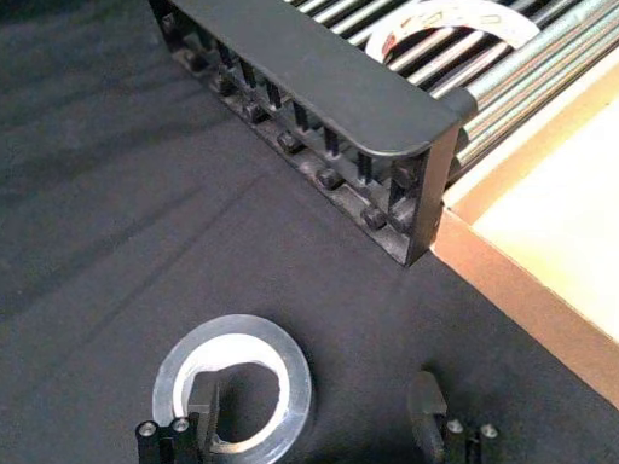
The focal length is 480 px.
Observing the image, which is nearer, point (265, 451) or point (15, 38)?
point (265, 451)

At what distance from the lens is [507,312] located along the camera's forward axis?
0.20m

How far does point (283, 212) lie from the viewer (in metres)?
0.24

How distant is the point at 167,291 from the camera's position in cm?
22.2

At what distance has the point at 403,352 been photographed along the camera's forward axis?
0.19m

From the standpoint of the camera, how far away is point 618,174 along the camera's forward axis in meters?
0.22

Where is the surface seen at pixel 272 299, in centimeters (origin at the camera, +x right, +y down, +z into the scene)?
(-1.7, 3.0, 21.3)

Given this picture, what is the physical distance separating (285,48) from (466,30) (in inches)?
6.27

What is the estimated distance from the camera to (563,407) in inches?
6.91

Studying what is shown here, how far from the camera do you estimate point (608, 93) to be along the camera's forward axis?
23.1 centimetres

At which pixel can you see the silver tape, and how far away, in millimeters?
(232, 390), 193 millimeters

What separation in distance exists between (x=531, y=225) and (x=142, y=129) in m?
0.22

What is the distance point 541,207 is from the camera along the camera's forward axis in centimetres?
22.0

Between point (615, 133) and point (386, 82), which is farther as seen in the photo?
point (615, 133)

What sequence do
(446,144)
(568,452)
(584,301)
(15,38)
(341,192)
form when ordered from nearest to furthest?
(446,144), (568,452), (584,301), (341,192), (15,38)

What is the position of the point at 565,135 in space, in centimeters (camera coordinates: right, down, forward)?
(12.1, -4.6, 22.9)

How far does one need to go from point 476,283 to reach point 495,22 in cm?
15.7

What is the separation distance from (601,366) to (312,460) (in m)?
0.11
